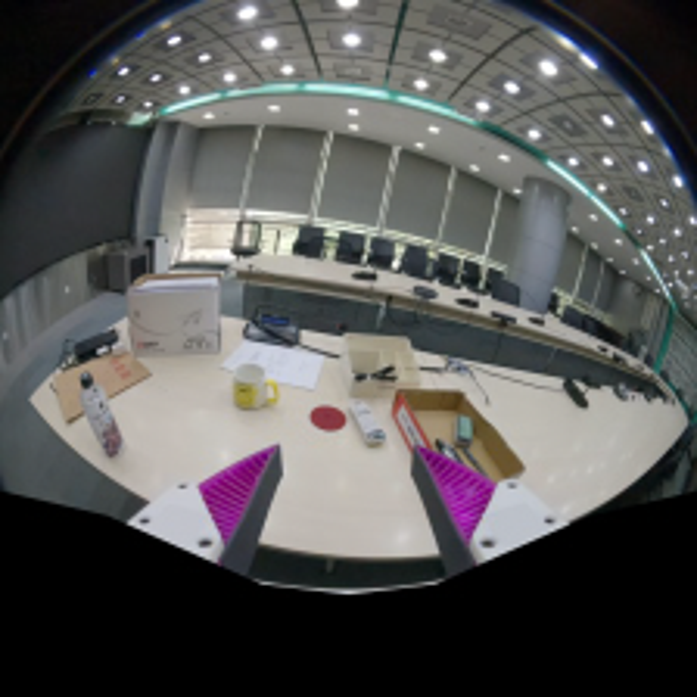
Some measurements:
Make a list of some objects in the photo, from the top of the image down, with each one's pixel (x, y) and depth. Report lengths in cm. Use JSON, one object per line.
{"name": "black office chair", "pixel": [309, 241], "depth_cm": 448.9}
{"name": "black office chair", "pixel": [244, 244], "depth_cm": 475.0}
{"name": "black office chair", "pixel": [350, 247], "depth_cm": 489.8}
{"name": "black office chair", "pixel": [381, 250], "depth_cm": 512.3}
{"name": "black office chair", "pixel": [415, 259], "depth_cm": 516.3}
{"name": "black office chair", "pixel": [446, 272], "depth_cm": 542.7}
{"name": "black office chair", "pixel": [471, 272], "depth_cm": 557.6}
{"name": "black office chair", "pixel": [493, 275], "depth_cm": 562.4}
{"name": "black office chair", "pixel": [505, 290], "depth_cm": 333.7}
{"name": "white cardboard box", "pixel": [169, 315], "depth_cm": 67.8}
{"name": "black office chair", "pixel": [570, 315], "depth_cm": 309.0}
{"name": "white cardboard box", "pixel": [362, 353], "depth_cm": 83.5}
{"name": "white paper sheet", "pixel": [284, 365], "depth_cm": 83.5}
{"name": "yellow mug", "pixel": [250, 381], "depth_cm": 59.3}
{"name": "open cardboard box", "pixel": [421, 415], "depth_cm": 74.0}
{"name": "red round coaster", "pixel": [325, 418], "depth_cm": 65.8}
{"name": "white remote control", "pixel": [368, 427], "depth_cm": 62.2}
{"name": "green small box", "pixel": [465, 427], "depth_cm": 65.4}

